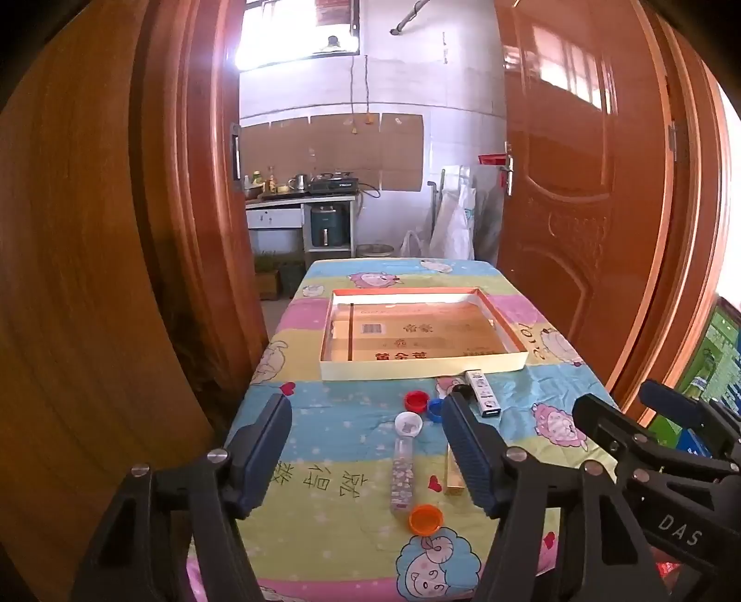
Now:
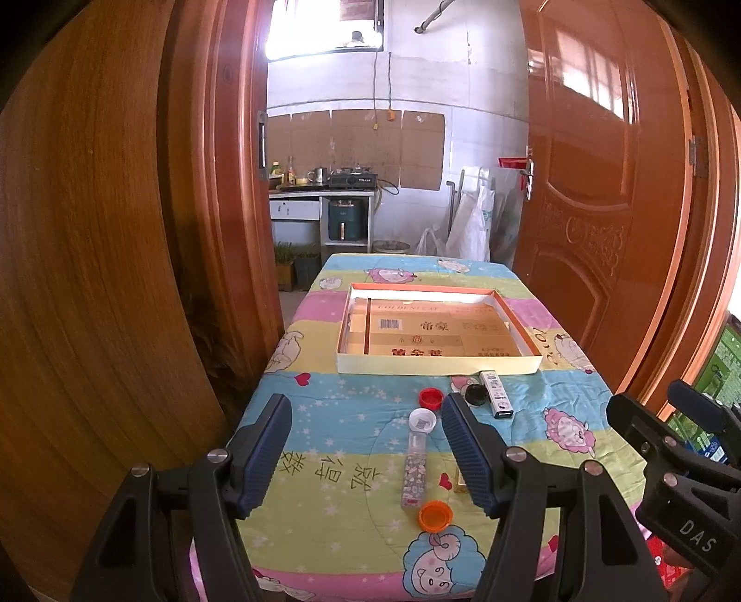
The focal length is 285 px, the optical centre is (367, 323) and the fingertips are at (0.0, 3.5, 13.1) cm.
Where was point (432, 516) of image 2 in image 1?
[422, 520]
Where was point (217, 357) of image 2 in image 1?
[202, 371]
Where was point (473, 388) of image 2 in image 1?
[458, 388]
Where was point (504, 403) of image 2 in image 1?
[491, 402]
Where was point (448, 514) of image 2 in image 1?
[438, 517]
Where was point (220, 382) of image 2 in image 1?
[206, 396]
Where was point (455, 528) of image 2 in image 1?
[447, 530]
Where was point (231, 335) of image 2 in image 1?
[214, 349]
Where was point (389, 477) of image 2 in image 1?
[377, 483]
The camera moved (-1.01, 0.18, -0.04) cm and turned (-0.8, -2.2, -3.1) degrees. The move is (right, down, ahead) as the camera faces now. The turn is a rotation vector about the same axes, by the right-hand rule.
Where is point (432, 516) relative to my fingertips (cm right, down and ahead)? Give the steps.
Match in image 1: (422, 520)
Lens distortion: too large to triangulate
Depth by eye ≈ 20.4 cm
Right of the camera ≈ 5.7 cm
Down from the camera ≈ 17.0 cm
From the fingertips = (right, down, depth) − fingertips = (5.7, 17.0, 20.4) − (0.0, 3.5, 13.1) = (5.7, 13.5, 7.3) cm
Would the fingertips close on that exact spot? no
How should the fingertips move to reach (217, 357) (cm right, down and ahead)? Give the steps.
Match in image 1: (202, 371)
Lens distortion: too large to triangulate
Depth by eye ≈ 29.6 cm
Right of the camera ≈ -17.4 cm
Down from the camera ≈ 3.9 cm
From the fingertips = (right, down, depth) − fingertips = (-17.4, 3.9, 29.6) − (0.0, 3.5, 13.1) = (-17.4, 0.4, 16.5) cm
Would the fingertips close on that exact spot? no
